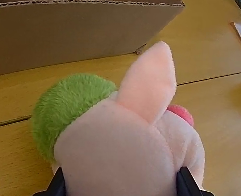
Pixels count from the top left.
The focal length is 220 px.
Operator: How much distance separates the camera from the cardboard box near column 8, row 33 in meters?
Robot: 0.116 meters
Operator: depth from camera for the point at column 66, row 65
Report lengths in meters.
Robot: 0.196 meters
Operator: Looking at this photo, what's the depth of the pink pig plush near column 124, row 147 in meters?
Robot: 0.103 meters
Operator: Estimate how far from the lens the point at column 186, row 93 is. Report lengths in meters.
Robot: 0.268 meters
Operator: Report the depth value at the point at column 158, row 91. Report lengths in meters.
Robot: 0.117 meters
Operator: Report the point-to-point distance between the cardboard box near column 8, row 33 and the point at column 186, row 93. Report lengths in meters.
Robot: 0.213 meters
